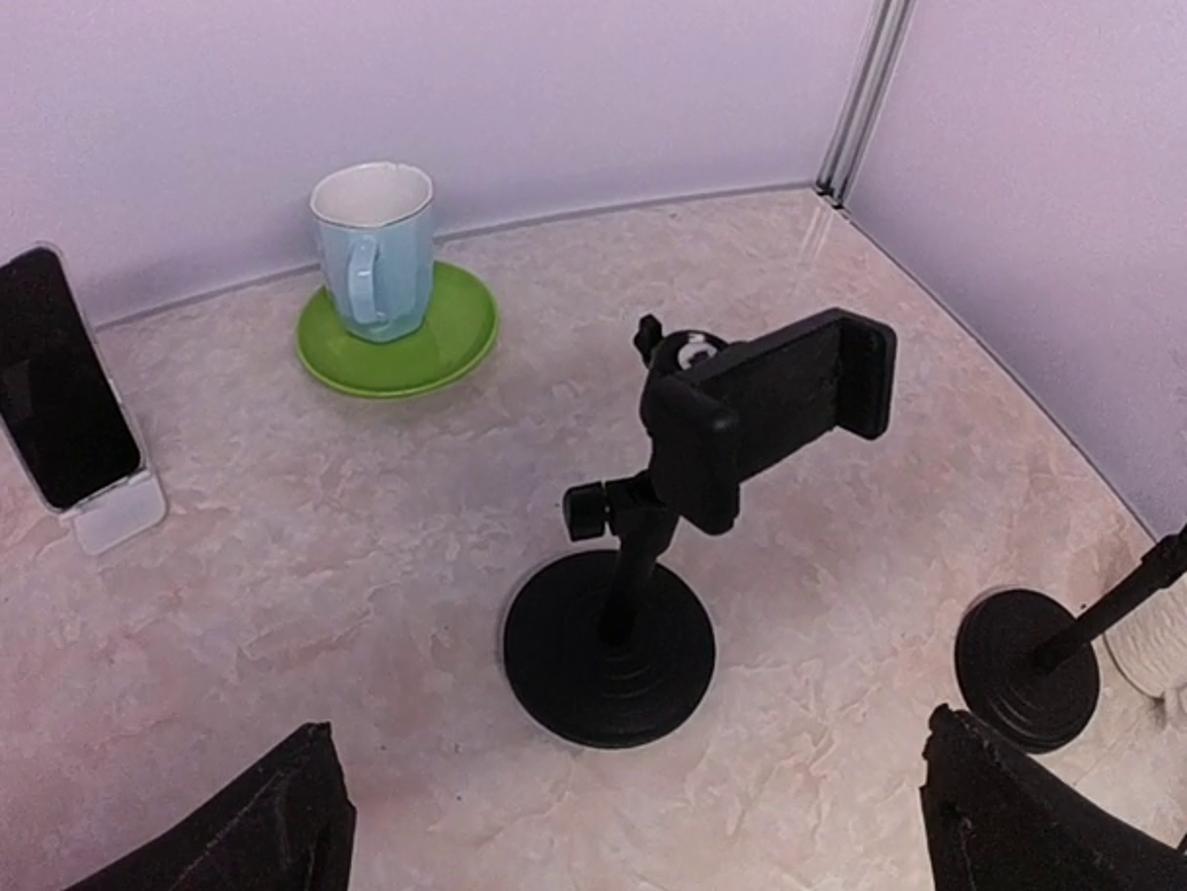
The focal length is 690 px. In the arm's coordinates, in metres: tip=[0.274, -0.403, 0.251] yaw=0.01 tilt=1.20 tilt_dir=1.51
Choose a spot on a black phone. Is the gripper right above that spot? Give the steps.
Black phone: at (75, 442)
Where the gripper would land: (550, 881)
Gap right in the picture ≈ -0.292 m
Gap up in the picture ≈ 0.178 m
Picture right, in the arm's axes = (cos(yaw), sin(yaw)) = (cos(0.01), sin(0.01)) = (1.000, 0.010)
Picture up, in the arm's axes = (-sin(yaw), cos(yaw)) = (-0.010, 1.000)
Move = gap right × picture right + gap up × picture up = -0.292 × (1.000, 0.010) + 0.178 × (-0.010, 1.000) = (-0.294, 0.175) m
Goal = tip + move = (0.274, -0.403) + (-0.294, 0.175) = (-0.020, -0.228) m
Length of the move = √((-0.294)² + 0.175²) = 0.342 m
Lined up (within 0.02 m)? 0.342 ≥ 0.02, so no
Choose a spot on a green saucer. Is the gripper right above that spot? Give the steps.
Green saucer: at (453, 342)
Where the gripper would land: (550, 881)
Gap right in the picture ≈ -0.087 m
Gap up in the picture ≈ 0.345 m
Picture right, in the arm's axes = (cos(yaw), sin(yaw)) = (cos(0.01), sin(0.01)) = (1.000, 0.010)
Picture up, in the arm's axes = (-sin(yaw), cos(yaw)) = (-0.010, 1.000)
Move = gap right × picture right + gap up × picture up = -0.087 × (1.000, 0.010) + 0.345 × (-0.010, 1.000) = (-0.090, 0.344) m
Goal = tip + move = (0.274, -0.403) + (-0.090, 0.344) = (0.184, -0.059) m
Length of the move = √((-0.090)² + 0.344²) = 0.356 m
Lined up (within 0.02 m)? 0.356 ≥ 0.02, so no
